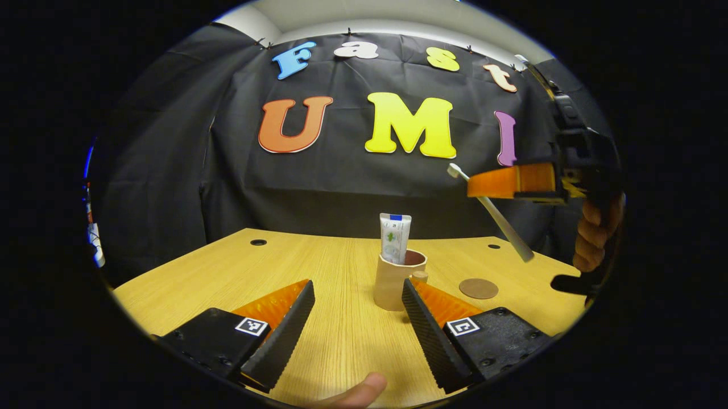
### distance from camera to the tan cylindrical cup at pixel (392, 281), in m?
0.235 m.

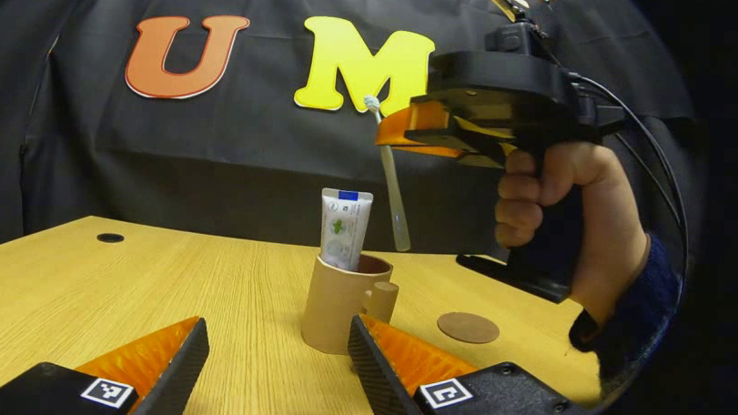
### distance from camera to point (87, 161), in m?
0.407 m.

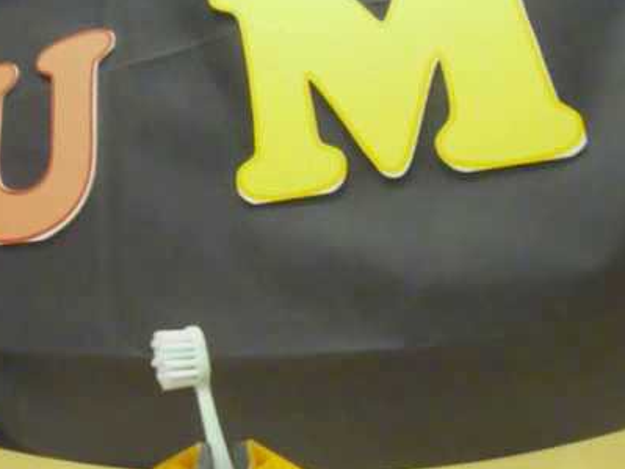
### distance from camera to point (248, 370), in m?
0.480 m.

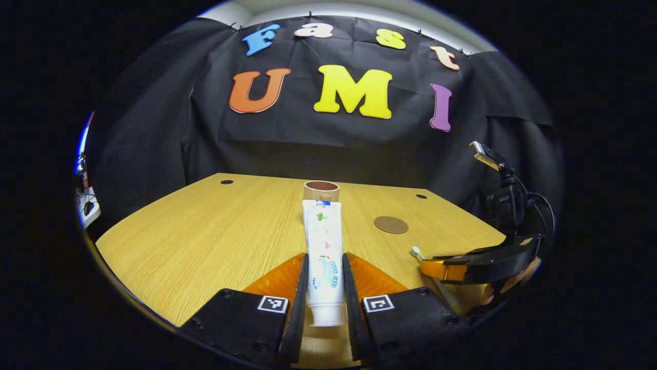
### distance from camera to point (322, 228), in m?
0.137 m.

